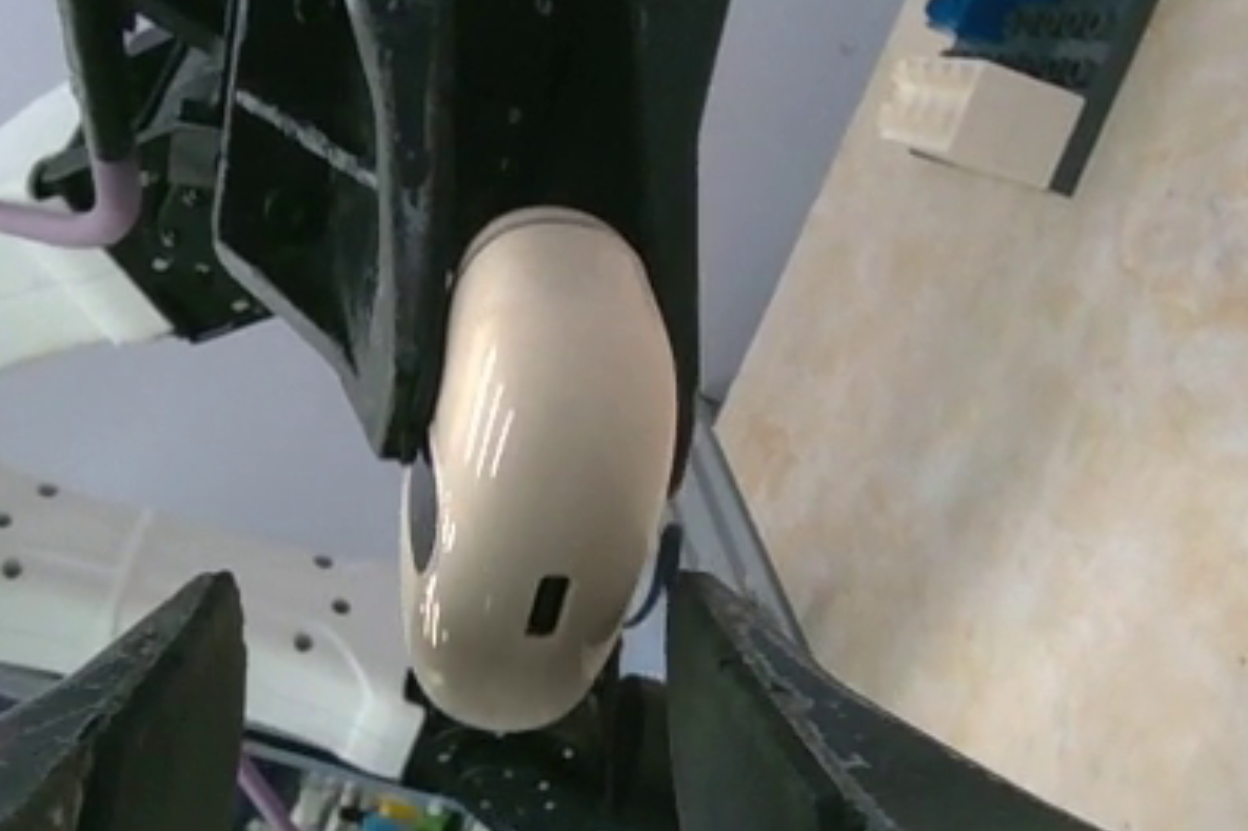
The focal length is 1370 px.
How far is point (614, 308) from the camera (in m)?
0.132
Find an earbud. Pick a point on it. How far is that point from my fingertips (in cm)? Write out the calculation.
Where the fingertips would meet: at (457, 599), depth ≈ 14.9 cm
Earbud: at (535, 488), depth ≈ 12.9 cm
Forward = object depth - fingertip depth = 12.9 - 14.9 = -2.0 cm
Right of the fingertips ≈ 0.8 cm
Down from the fingertips ≈ -1.3 cm
Total distance = √(forward² + right² + down²) = √((-2.0)² + 0.8² + (-1.3)²) = 2.5 cm
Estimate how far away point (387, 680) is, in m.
0.472
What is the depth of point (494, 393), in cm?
12.9
